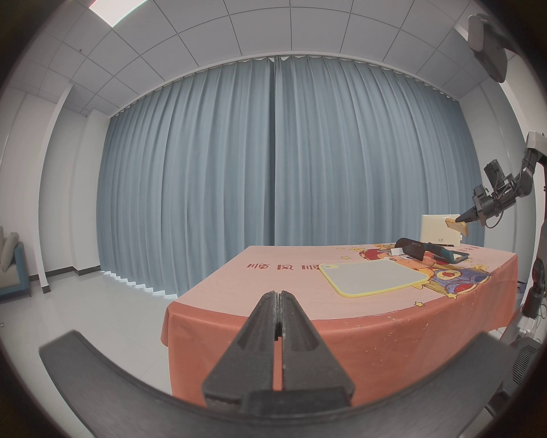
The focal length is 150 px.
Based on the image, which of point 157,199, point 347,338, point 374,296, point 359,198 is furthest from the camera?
point 157,199

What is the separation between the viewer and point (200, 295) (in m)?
0.261

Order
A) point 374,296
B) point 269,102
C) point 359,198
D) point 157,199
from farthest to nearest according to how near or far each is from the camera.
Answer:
1. point 157,199
2. point 269,102
3. point 359,198
4. point 374,296

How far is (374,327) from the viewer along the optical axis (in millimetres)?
156

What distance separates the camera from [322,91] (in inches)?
47.58

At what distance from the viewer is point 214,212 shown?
1334mm

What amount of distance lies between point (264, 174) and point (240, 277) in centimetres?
101.0

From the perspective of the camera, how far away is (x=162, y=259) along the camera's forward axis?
133.8 cm

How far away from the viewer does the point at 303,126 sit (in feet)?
4.000

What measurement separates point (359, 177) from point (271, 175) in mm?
784

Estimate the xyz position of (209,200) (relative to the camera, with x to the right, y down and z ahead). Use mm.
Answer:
(-593, -161, 1329)

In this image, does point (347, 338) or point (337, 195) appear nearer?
point (347, 338)

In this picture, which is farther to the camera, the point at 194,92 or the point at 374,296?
the point at 194,92

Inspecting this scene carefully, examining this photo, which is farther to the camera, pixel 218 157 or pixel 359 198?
pixel 218 157

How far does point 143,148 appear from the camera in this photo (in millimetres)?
1392

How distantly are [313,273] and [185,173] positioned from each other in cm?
150.8

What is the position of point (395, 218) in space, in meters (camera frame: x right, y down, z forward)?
(1.145, 0.005, 1.143)

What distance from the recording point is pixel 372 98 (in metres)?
1.115

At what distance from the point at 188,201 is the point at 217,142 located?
0.652 meters

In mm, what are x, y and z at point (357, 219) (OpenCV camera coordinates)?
(723, 12, 1167)

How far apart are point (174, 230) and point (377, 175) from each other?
2021mm

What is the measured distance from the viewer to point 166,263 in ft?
4.410

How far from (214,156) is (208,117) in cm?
47.6
